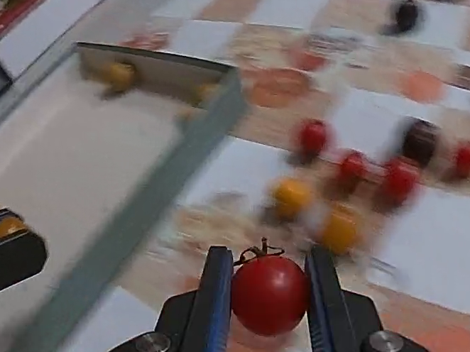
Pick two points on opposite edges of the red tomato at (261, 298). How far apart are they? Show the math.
True size ≈ 2.2 cm
Endpoints: (241, 326), (291, 259)
Size in the image = √((291 − 241)² + (326 − 259)²) = 84 px
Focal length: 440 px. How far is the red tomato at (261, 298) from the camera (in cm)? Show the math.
Distance from the camera = focal length × true size ÷ size in the image = 440 × 2.2 ÷ 84 = 11.5 cm
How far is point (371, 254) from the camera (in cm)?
20.9
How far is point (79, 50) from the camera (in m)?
0.386
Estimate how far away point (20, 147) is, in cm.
35.5
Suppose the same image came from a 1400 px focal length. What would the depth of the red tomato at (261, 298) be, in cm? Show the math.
Distance from the camera = focal length × true size ÷ size in the image = 1400 × 2.2 ÷ 84 = 36.7 cm
